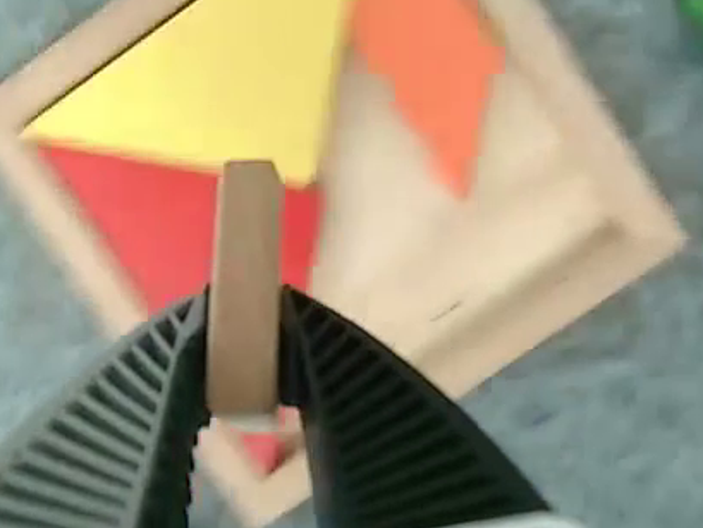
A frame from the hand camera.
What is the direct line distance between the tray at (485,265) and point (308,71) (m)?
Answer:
0.057
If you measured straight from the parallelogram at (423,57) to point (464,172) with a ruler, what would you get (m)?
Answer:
0.026
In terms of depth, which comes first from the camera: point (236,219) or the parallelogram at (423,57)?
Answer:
point (236,219)
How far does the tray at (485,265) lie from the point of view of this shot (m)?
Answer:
0.175
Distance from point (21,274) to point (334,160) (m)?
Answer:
0.079
